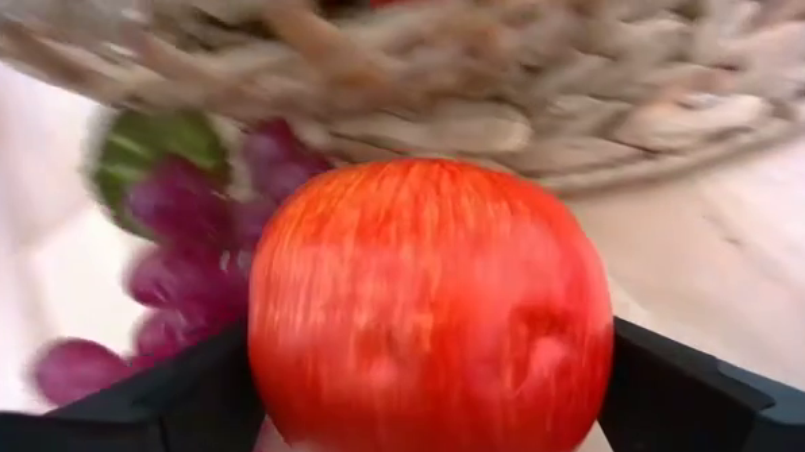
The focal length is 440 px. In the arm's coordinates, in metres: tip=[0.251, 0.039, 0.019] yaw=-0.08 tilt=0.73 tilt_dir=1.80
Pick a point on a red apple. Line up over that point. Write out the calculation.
Red apple: pixel (432, 309)
Spot straight below the gripper: (430, 319)
Offset right in the picture: about 0.007 m
Offset up in the picture: about -0.005 m, ignoring height (the point only appears above the landing spot because of the viewpoint)
Picture right, in the arm's axes = (cos(yaw), sin(yaw)) = (cos(-0.08), sin(-0.08)) = (0.997, -0.080)
Picture up, in the arm's axes = (-sin(yaw), cos(yaw)) = (0.080, 0.997)
Move = offset right * picture right + offset up * picture up = 0.007 * (0.997, -0.080) + (-0.005) * (0.080, 0.997) = (0.007, -0.006) m
New position = tip + move = (0.251, 0.039) + (0.007, -0.006) = (0.258, 0.033) m
Length of the move = sqrt(0.007^2 + (-0.006)^2) = 0.009 m
Already lined up (within 0.02 m)? 0.009 < 0.02, so yes
